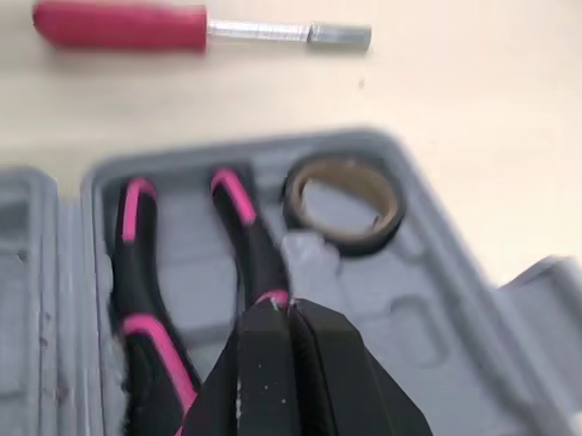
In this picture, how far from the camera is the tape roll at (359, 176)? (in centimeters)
Roughly 18 centimeters.
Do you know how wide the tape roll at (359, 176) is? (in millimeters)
I'd put it at 44 millimeters.
